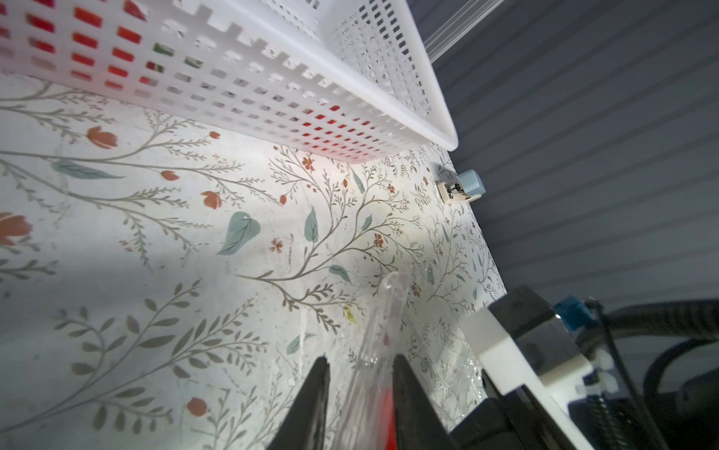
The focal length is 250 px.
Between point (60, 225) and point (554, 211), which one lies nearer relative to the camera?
point (60, 225)

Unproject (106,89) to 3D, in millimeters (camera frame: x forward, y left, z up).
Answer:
(123, 123, 62)

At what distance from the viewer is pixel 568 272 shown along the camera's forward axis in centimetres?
56.1

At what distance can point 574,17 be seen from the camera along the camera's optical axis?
508 millimetres

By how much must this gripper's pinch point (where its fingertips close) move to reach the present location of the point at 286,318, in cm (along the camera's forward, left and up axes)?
(7.3, 4.9, -0.8)

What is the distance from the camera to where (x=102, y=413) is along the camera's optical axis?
99mm

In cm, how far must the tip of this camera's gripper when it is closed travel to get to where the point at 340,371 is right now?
10.4

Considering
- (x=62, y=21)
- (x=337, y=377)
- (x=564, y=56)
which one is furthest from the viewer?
(x=564, y=56)

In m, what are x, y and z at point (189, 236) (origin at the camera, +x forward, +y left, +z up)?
(0.142, 0.096, -0.006)

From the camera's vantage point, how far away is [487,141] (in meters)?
0.629

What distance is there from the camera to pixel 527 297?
0.127m

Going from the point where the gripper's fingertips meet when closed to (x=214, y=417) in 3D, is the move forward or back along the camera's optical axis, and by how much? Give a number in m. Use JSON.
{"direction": "forward", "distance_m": 0.028}

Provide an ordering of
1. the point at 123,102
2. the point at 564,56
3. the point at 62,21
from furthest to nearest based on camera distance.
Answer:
the point at 564,56
the point at 123,102
the point at 62,21

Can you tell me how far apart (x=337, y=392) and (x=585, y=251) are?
24.46 inches

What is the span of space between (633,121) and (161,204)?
73.3cm

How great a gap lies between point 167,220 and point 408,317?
22.5 cm

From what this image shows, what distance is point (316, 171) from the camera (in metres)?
0.240

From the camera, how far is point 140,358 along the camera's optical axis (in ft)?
0.366

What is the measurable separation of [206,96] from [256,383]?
15.0 cm

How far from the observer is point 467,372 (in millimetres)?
323

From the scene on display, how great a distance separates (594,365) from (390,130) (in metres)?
0.179

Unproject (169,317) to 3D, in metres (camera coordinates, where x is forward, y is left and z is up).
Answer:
(0.124, 0.093, -0.043)

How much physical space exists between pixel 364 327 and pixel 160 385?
0.466 feet

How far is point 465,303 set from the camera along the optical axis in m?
0.387

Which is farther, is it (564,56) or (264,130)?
(564,56)

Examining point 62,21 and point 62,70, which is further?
point 62,70

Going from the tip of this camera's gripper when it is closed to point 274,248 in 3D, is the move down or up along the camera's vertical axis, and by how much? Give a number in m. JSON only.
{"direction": "up", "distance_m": 0.035}
